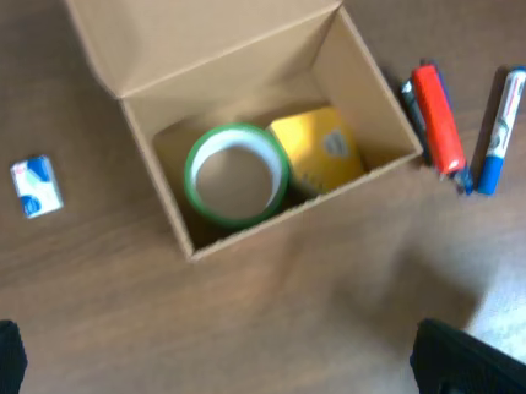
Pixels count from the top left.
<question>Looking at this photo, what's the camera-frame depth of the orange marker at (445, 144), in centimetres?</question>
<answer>37 centimetres</answer>
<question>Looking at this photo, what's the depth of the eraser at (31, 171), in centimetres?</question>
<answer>38 centimetres</answer>
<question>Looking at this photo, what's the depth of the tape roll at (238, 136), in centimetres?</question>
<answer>36 centimetres</answer>
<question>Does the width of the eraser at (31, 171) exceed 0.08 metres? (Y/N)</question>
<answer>N</answer>
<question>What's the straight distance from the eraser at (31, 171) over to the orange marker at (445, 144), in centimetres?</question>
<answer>39 centimetres</answer>
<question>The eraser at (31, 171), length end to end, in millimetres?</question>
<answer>55 millimetres</answer>
